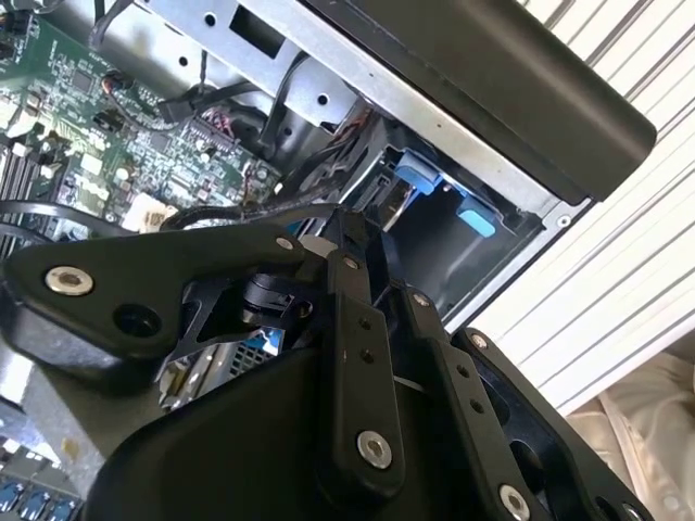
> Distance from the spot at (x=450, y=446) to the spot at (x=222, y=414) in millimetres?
Around 39mm.
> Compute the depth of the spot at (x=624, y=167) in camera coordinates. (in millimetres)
Somewhere near 147mm.
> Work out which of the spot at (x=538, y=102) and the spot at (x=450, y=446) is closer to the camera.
It looks like the spot at (x=450, y=446) is nearer.
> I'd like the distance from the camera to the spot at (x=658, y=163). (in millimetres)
Looks like 315mm.
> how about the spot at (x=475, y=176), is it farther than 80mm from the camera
Yes.
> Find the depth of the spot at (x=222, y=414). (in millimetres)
Somewhere near 65mm.
